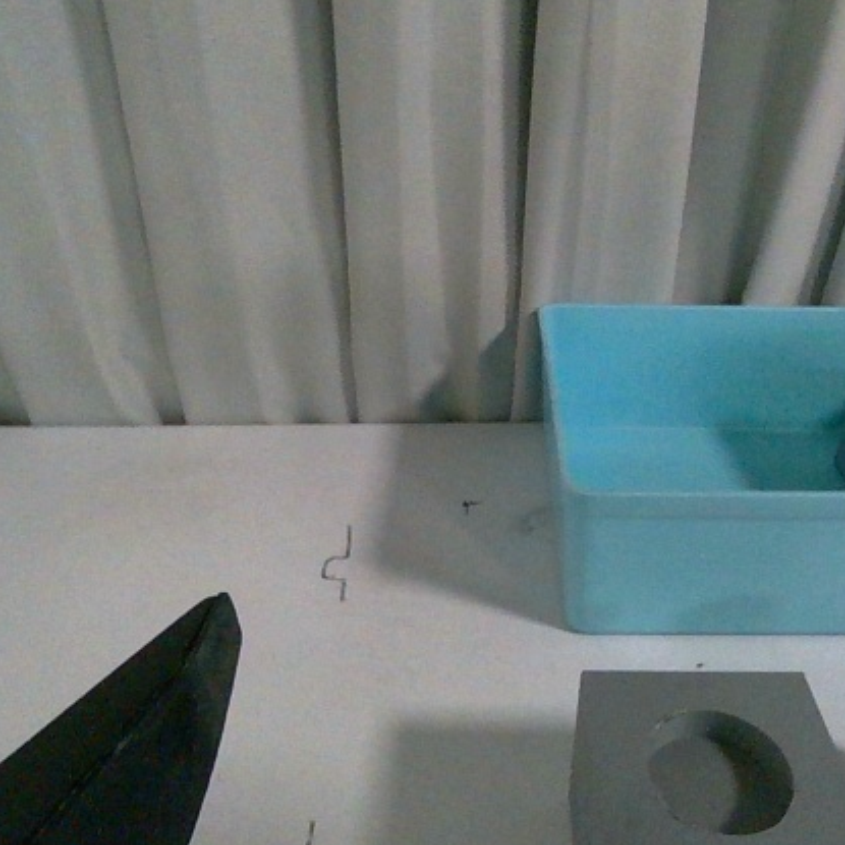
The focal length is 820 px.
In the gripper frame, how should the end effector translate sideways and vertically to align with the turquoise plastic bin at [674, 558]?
Right 9.2 centimetres / down 19.3 centimetres.
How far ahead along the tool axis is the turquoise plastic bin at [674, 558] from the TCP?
Roughly 24.9 centimetres.
